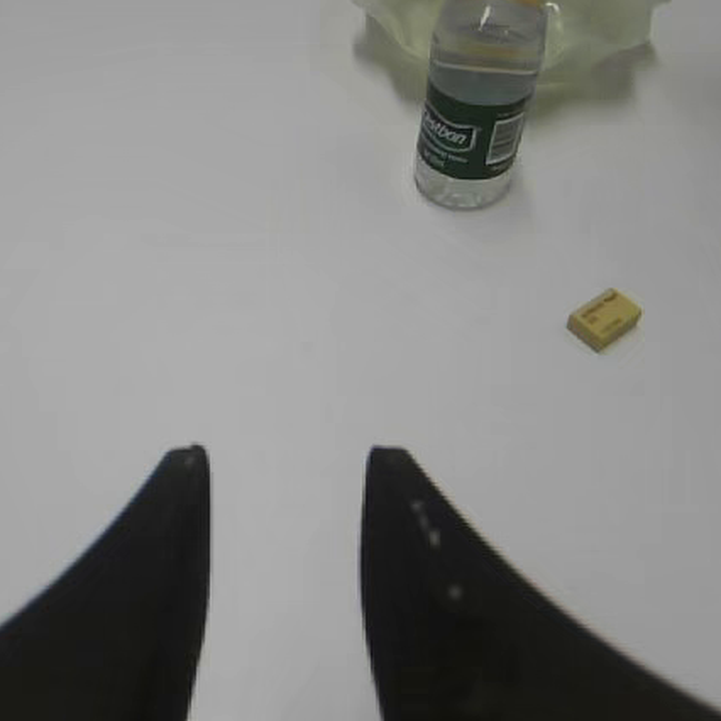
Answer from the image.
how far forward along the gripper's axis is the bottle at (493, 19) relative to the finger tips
34 centimetres
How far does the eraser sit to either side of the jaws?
right 17 centimetres
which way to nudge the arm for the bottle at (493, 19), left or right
right
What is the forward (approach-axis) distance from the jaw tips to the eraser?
30 centimetres
